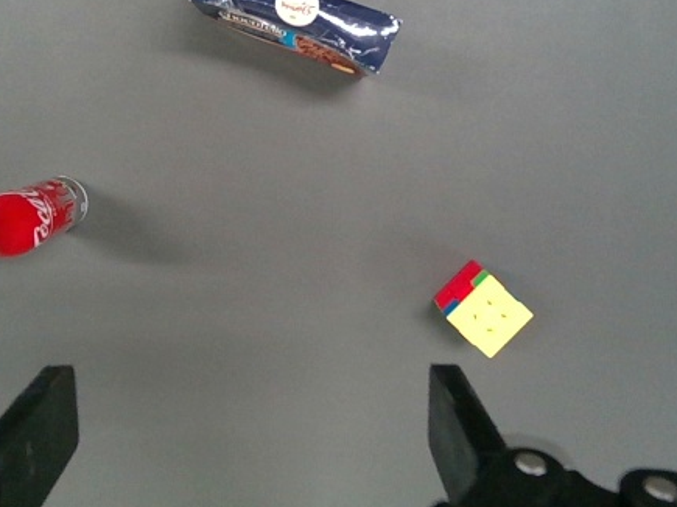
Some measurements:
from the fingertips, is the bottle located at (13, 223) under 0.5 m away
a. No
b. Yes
b.
